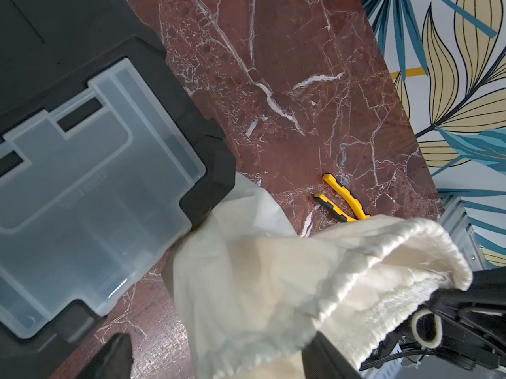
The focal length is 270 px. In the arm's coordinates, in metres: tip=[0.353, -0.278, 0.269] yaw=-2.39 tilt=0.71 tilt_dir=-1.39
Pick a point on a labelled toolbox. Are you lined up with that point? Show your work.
Labelled toolbox: at (30, 166)
Where the gripper would land if lowered straight down: (196, 323)
Offset right in the image ≈ -0.072 m
Offset up in the image ≈ 0.067 m
Image right, in the arm's axes = (cos(yaw), sin(yaw)) = (cos(-2.39), sin(-2.39)) = (-0.731, -0.683)
Image up, in the arm's axes = (-sin(yaw), cos(yaw)) = (0.683, -0.731)
Move = offset right * image right + offset up * image up = -0.072 * (-0.731, -0.683) + 0.067 * (0.683, -0.731) = (0.098, 0.000) m
Target = tip + move = (0.353, -0.278) + (0.098, 0.000) = (0.451, -0.278) m
Length of the move = sqrt(0.098^2 + 0.000^2) = 0.098 m
Lined up (within 0.02 m)? 0.098 >= 0.02, so no
